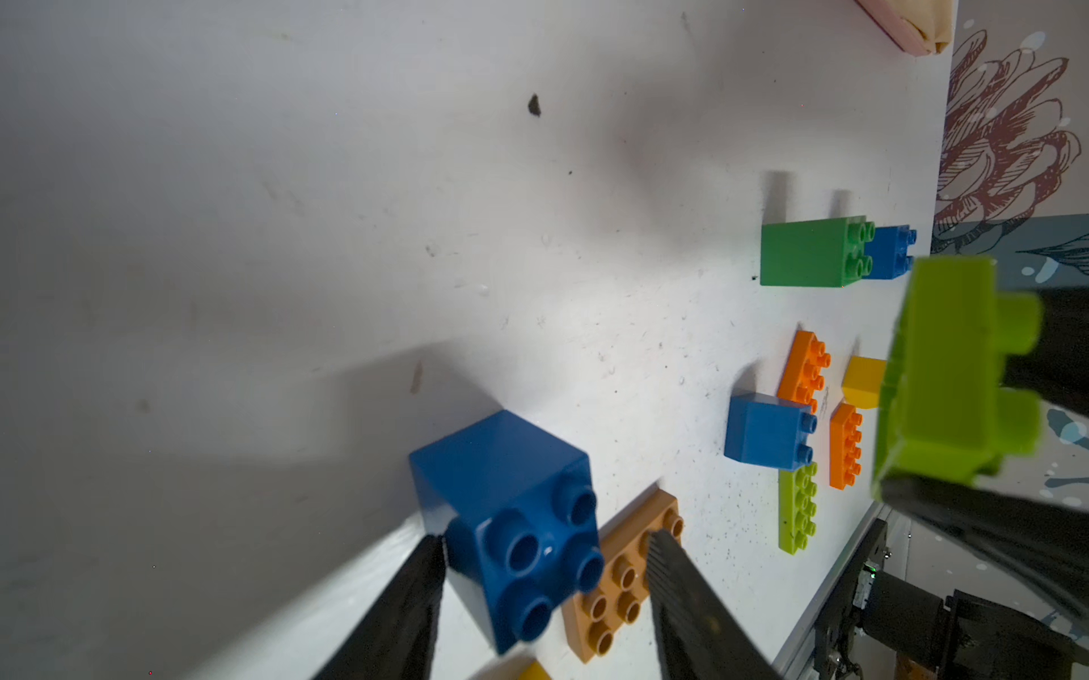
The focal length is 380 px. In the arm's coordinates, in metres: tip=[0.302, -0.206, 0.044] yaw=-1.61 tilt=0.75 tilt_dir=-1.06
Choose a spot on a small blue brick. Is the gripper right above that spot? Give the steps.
Small blue brick: at (501, 470)
Where the gripper would land: (543, 548)
Offset right in the picture ≈ -0.011 m
Offset up in the picture ≈ 0.021 m
Picture right, in the arm's axes = (cos(yaw), sin(yaw)) = (cos(-1.61), sin(-1.61)) = (-0.039, -0.999)
Picture up, in the arm's axes = (-sin(yaw), cos(yaw)) = (0.999, -0.039)
Move = offset right * picture right + offset up * picture up = -0.011 * (-0.039, -0.999) + 0.021 * (0.999, -0.039) = (0.021, 0.010) m
Goal = tip + move = (0.302, -0.206) + (0.021, 0.010) = (0.323, -0.196) m
Distance to move = sqrt(0.021^2 + 0.010^2) = 0.023 m
Lined up (within 0.02 m)? 0.023 >= 0.02, so no
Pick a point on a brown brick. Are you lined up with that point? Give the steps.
Brown brick: at (619, 582)
Where the gripper would land: (543, 548)
Offset right in the picture ≈ 0.052 m
Offset up in the picture ≈ -0.044 m
Picture right, in the arm's axes = (cos(yaw), sin(yaw)) = (cos(-1.61), sin(-1.61)) = (-0.039, -0.999)
Picture up, in the arm's axes = (-sin(yaw), cos(yaw)) = (0.999, -0.039)
Move = offset right * picture right + offset up * picture up = 0.052 * (-0.039, -0.999) + (-0.044) * (0.999, -0.039) = (-0.046, -0.050) m
Goal = tip + move = (0.302, -0.206) + (-0.046, -0.050) = (0.256, -0.256) m
Distance to move = sqrt((-0.046)^2 + (-0.050)^2) = 0.068 m
Lined up (within 0.02 m)? 0.068 >= 0.02, so no
